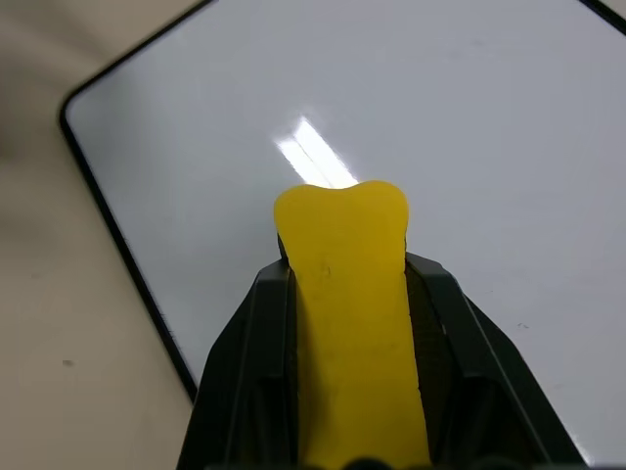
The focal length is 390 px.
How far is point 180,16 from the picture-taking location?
0.178 m

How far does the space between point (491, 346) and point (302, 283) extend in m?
0.041

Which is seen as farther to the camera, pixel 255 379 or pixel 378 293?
pixel 378 293

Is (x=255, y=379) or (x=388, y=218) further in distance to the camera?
(x=388, y=218)

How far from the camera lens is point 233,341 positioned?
6.9cm

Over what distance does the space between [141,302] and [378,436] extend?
0.349 ft

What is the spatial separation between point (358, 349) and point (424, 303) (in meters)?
0.018

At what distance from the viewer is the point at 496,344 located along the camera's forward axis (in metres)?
0.067

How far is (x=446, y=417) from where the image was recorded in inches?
2.62

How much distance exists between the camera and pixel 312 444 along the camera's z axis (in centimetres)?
7.8

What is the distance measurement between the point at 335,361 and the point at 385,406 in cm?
1.3

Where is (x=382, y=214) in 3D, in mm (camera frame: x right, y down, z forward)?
(18, -5, 95)

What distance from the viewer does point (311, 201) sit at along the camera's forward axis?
0.316 ft

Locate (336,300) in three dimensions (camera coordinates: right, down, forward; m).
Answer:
(0.007, 0.015, 0.088)

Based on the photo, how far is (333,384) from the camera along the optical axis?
80mm

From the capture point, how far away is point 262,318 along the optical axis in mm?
72

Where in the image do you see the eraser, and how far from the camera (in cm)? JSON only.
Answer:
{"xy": [347, 295], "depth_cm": 8.8}
